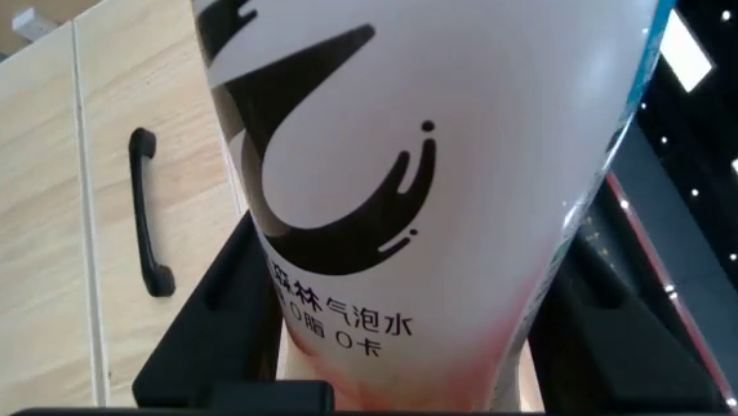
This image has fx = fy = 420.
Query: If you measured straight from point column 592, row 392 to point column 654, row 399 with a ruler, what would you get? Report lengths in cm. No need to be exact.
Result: 1
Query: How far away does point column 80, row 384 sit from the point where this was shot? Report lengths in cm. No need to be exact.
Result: 31
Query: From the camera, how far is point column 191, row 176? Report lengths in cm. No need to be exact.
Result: 31
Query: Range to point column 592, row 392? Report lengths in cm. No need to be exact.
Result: 7
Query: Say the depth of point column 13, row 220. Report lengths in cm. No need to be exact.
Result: 38
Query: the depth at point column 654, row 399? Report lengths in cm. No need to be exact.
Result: 6
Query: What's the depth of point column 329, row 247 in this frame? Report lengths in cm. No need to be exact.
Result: 7
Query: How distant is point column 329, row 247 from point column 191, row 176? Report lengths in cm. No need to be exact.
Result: 27
